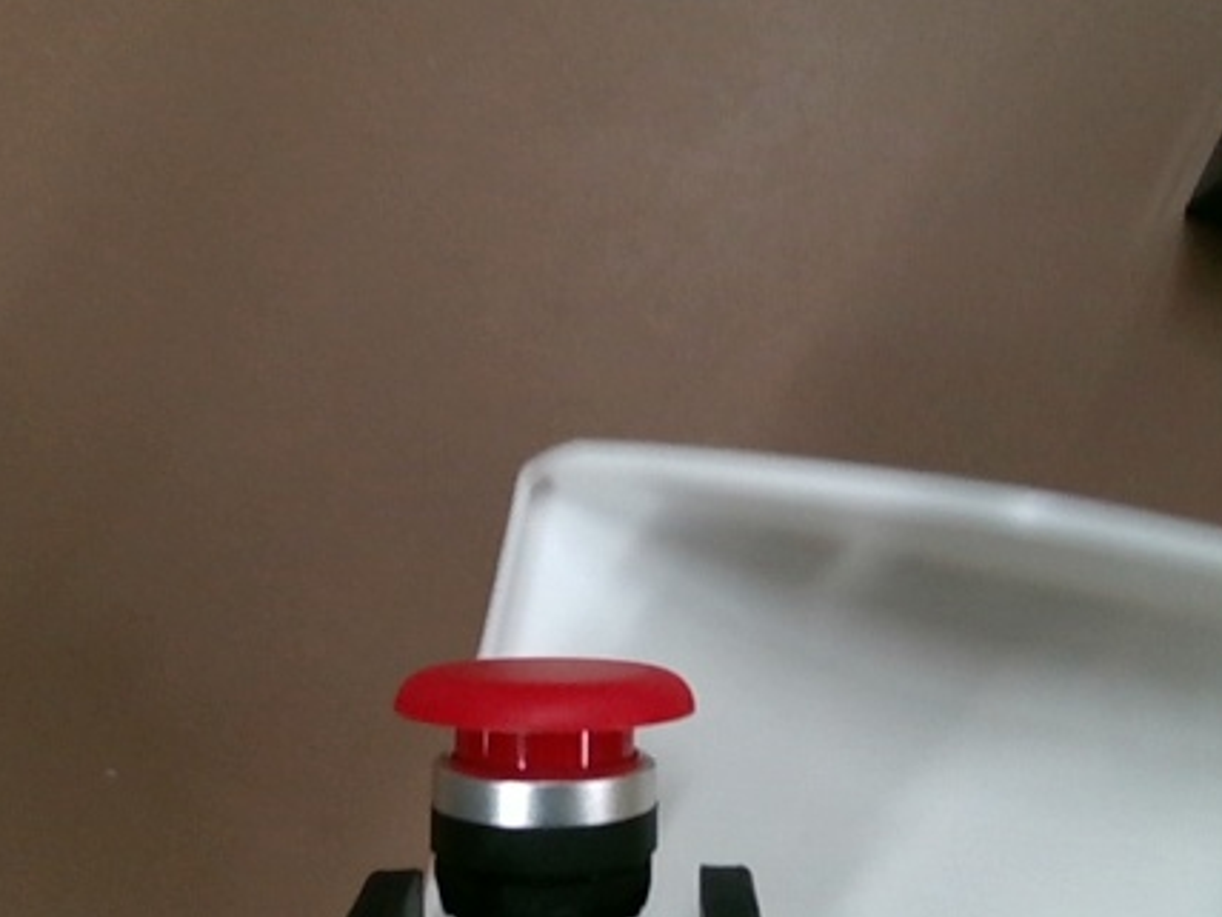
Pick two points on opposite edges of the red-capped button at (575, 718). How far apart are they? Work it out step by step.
Physical span ~ 3.4 cm
Opposite edges: (409, 718), (675, 718)
Span in pixels = 675 - 409 = 266 px
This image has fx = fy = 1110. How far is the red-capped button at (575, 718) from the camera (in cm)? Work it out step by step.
Depth = focal length * physical span / span in pixels = 1110 * 3.4 / 266 = 14.2 cm
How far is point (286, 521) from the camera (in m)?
0.362
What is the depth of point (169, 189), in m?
0.370
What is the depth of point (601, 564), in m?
0.202
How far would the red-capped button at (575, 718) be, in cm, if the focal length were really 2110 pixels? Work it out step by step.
Depth = focal length * physical span / span in pixels = 2110 * 3.4 / 266 = 27.0 cm
